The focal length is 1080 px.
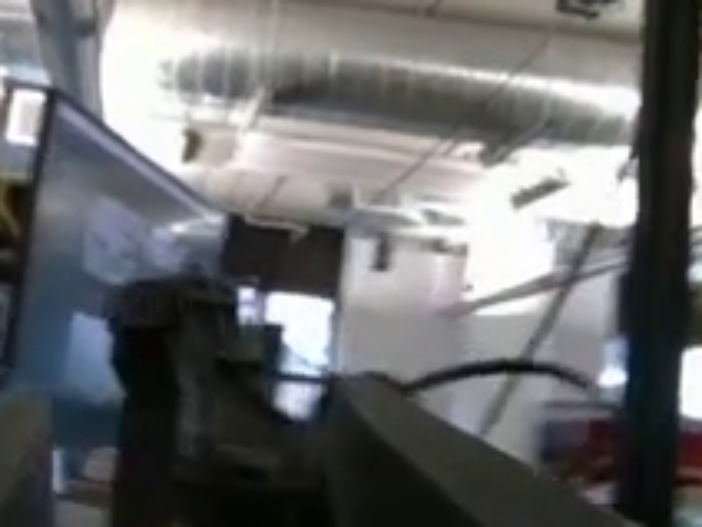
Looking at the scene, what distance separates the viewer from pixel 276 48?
4078 millimetres

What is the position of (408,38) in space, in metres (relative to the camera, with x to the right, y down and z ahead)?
(0.194, -0.851, 4.222)

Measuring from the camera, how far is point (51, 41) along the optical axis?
140.06 inches

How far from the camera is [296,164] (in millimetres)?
5377

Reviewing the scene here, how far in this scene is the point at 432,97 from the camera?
171.36 inches

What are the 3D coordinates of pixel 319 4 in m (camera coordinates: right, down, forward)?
(-0.136, -0.983, 4.175)

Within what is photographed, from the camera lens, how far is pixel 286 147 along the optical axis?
5280 millimetres

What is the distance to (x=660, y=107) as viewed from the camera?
2.722 ft

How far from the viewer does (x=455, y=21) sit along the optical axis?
4.295 meters

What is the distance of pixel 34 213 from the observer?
1.206 m

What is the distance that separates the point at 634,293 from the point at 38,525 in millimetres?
761

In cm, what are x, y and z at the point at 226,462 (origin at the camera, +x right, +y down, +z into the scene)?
(-6.0, 9.4, 50.8)

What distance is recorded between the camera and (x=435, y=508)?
8.5 centimetres
